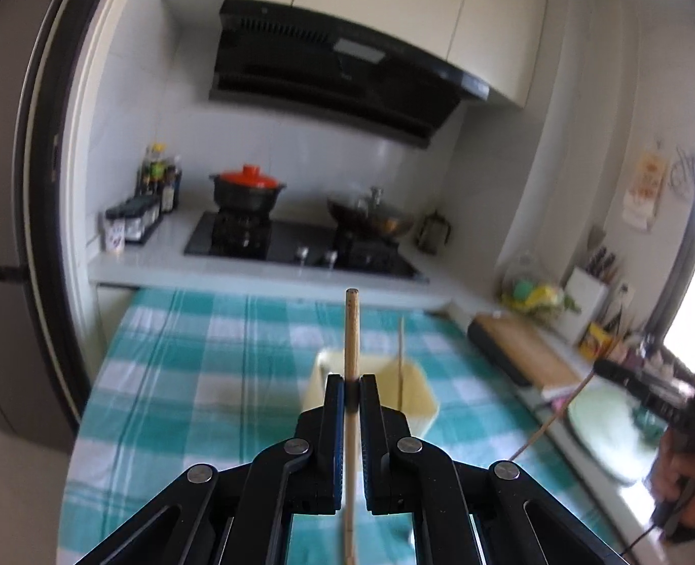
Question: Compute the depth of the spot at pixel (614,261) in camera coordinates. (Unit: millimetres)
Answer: 789

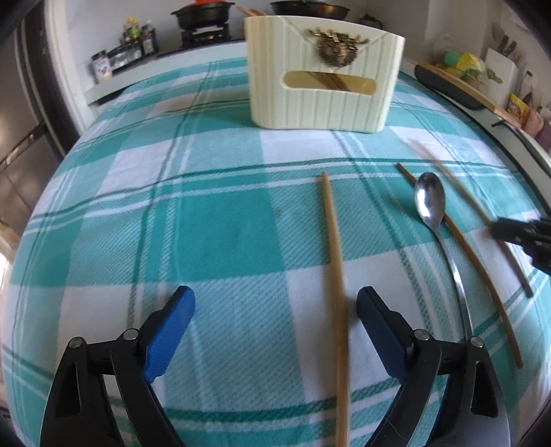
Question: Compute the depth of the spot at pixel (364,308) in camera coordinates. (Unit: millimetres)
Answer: 100

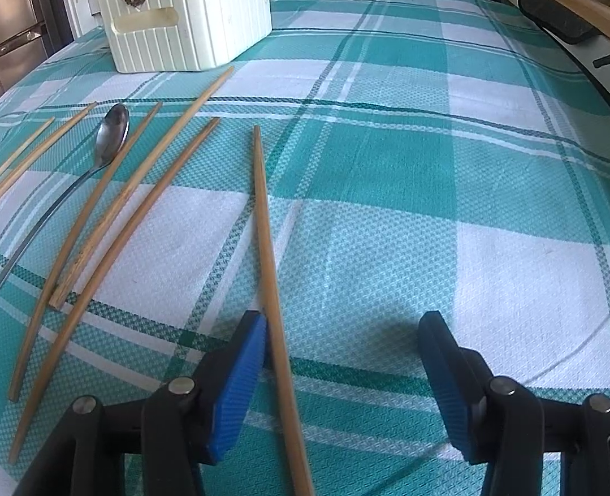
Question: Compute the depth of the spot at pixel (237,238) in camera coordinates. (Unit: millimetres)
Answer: 158

